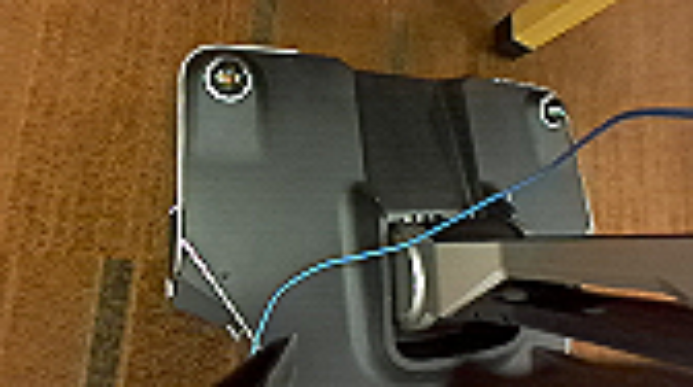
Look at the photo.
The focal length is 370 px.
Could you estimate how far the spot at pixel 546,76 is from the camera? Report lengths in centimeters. 108.5 cm
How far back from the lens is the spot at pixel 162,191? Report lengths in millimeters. 681 mm
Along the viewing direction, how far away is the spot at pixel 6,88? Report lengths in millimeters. 623 mm
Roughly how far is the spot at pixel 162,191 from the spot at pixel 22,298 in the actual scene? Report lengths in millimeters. 265 mm
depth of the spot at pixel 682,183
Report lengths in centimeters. 128.2 cm
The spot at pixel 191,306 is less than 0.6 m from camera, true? yes
